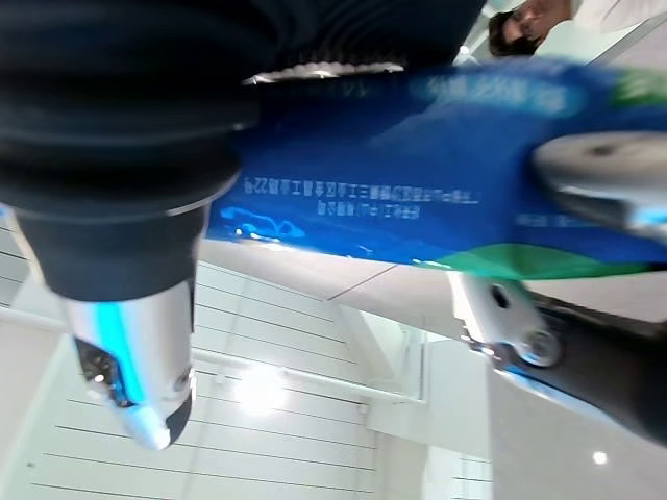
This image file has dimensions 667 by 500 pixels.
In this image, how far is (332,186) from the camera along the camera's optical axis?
10.3 centimetres

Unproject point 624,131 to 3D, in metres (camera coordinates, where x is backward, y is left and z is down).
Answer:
(-0.069, -0.065, -0.028)

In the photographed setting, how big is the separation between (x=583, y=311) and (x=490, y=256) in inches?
1.67

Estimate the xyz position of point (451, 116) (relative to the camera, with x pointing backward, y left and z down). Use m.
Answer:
(-0.080, -0.033, -0.036)

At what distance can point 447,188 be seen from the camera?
3.28 inches

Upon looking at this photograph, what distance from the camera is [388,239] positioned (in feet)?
0.336

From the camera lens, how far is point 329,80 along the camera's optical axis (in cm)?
8.3

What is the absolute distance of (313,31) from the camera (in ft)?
0.216

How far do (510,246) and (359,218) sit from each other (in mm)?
43

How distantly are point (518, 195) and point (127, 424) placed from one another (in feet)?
0.359

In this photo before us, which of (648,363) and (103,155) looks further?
(648,363)

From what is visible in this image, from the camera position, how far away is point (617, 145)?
0.208 ft

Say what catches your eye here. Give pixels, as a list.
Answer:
- tube (416, 198)

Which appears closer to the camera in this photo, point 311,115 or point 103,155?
point 103,155

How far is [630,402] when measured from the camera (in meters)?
0.079

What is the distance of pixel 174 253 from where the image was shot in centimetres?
6.5
